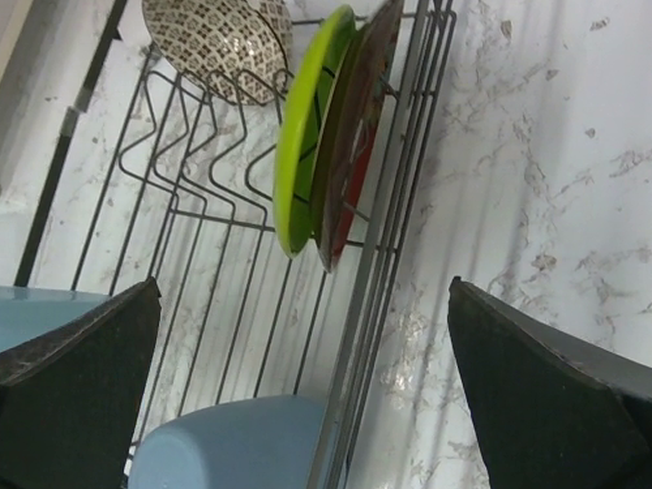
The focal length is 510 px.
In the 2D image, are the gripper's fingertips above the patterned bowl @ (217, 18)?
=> No.
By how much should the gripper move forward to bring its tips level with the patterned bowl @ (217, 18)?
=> In the pointing direction, the distance still to close between the jaws and the patterned bowl @ (217, 18) is 12.1 in.
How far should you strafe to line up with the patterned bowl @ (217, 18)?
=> Taken left-right from the claw, the patterned bowl @ (217, 18) is located 2.7 in left.
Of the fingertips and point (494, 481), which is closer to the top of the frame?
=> The fingertips are closer to the top edge than point (494, 481).
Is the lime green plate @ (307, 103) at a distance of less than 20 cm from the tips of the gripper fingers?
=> Yes.
